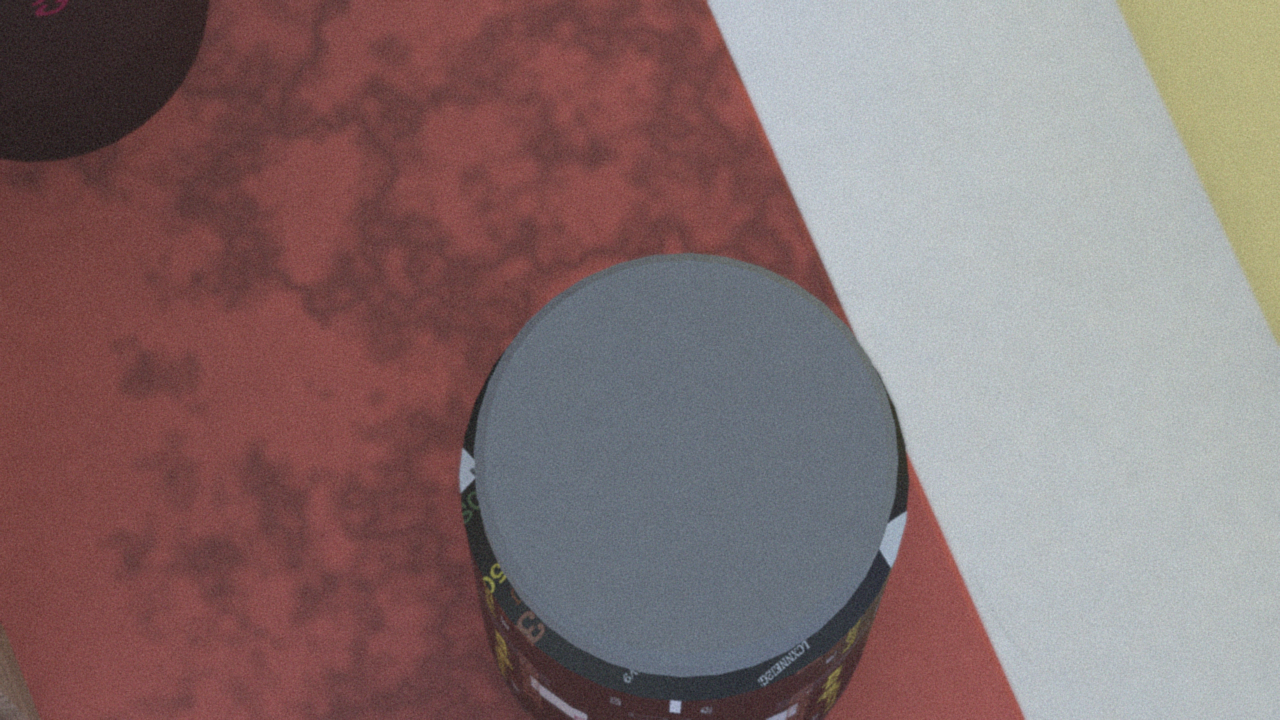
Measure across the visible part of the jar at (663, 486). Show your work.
True size ≈ 8.3 cm
Edge pixels: (460, 486), (908, 486)
Apparent size = 908 - 460 = 448 px
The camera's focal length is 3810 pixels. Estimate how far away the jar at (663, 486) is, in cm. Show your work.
Distance = focal length × true size / apparent size = 3810 × 8.3 / 448 = 70.6 cm
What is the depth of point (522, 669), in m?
0.75
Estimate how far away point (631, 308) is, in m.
0.70
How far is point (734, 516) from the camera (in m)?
0.69
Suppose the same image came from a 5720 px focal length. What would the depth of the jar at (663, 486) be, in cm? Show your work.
Distance = focal length × true size / apparent size = 5720 × 8.3 / 448 = 106.0 cm
